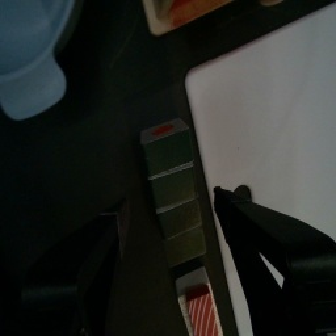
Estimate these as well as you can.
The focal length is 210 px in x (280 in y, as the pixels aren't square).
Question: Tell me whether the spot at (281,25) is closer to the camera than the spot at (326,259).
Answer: No

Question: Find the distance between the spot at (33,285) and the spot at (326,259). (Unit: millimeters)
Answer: 102 mm

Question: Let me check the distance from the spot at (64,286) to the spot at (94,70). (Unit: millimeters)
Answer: 141 mm

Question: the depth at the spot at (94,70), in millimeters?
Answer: 172 mm

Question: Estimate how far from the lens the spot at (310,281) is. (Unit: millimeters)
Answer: 72 mm

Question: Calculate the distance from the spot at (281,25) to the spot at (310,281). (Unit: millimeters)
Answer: 167 mm

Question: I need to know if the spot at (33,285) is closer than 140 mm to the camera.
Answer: Yes

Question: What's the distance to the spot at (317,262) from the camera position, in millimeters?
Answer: 72 mm

